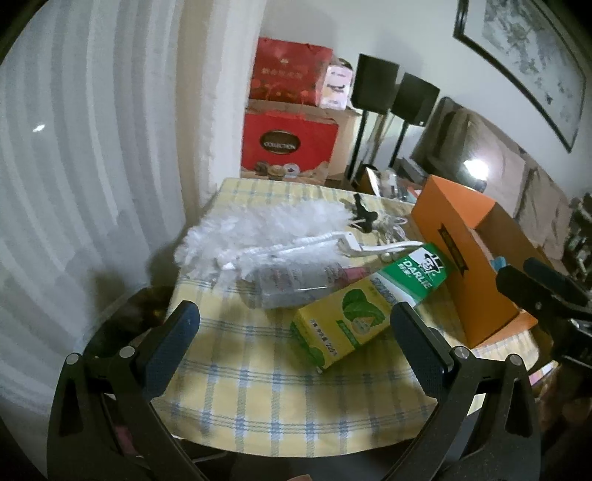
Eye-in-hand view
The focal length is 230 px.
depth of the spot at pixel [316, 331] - 17 centimetres
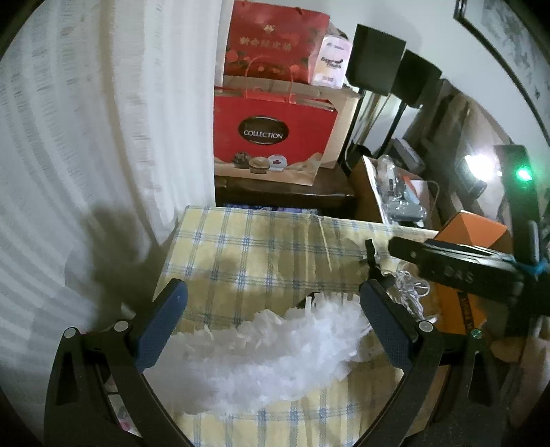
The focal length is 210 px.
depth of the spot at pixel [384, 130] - 89 centimetres
